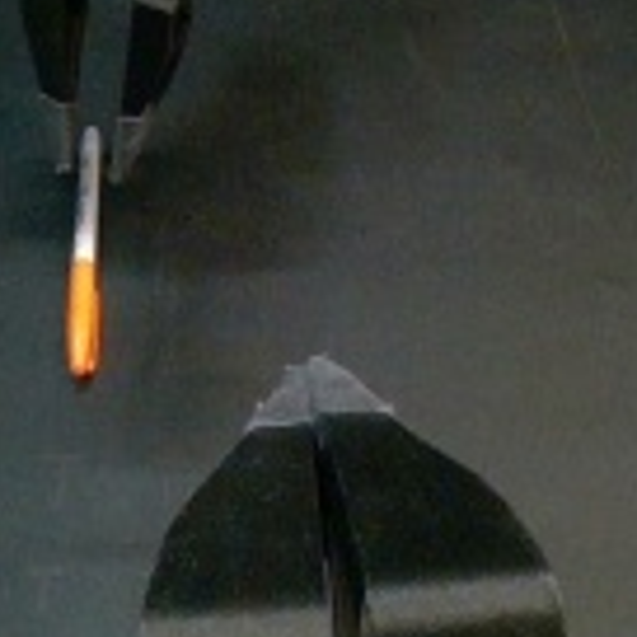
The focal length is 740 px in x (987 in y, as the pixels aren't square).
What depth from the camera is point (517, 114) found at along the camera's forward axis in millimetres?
492

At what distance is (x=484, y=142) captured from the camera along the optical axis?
0.477 meters

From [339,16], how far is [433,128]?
0.351 feet

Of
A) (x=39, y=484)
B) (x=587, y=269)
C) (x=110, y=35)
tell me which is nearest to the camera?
(x=39, y=484)

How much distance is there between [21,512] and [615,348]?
0.310 m

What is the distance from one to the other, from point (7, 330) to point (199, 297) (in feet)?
0.330

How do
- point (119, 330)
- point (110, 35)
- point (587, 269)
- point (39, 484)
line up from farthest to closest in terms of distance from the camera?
point (110, 35)
point (587, 269)
point (119, 330)
point (39, 484)

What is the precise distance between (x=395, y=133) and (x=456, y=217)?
0.064m

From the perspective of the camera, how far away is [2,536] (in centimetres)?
32.2

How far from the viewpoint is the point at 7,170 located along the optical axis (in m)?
0.429

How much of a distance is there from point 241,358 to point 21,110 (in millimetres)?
203

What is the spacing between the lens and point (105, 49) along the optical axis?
1.612ft

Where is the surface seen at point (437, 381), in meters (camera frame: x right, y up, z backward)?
(0.061, -0.024, -0.383)

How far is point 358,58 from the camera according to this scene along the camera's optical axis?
509 millimetres

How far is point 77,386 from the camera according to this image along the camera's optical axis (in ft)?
1.190

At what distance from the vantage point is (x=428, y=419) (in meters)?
0.372

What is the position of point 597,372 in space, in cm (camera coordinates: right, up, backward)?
(14.7, -2.1, -39.5)

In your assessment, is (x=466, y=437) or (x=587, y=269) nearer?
(x=466, y=437)

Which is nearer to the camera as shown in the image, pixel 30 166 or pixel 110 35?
pixel 30 166

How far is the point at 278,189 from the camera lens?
1.444ft

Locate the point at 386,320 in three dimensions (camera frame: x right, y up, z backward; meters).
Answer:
(0.036, -0.001, -0.399)

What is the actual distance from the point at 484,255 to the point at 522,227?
0.031 m
